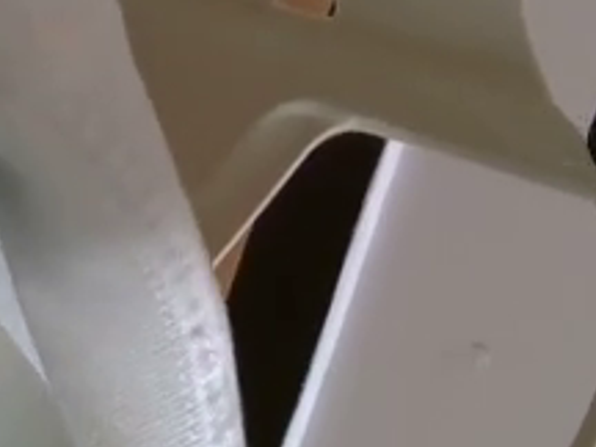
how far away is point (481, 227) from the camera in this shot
59.7 cm
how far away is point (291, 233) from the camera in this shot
66.5 cm
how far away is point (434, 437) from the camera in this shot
58.2 cm
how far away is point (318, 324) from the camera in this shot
63.8 cm
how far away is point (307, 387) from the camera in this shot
63.4 cm
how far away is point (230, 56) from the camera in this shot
26.4 cm
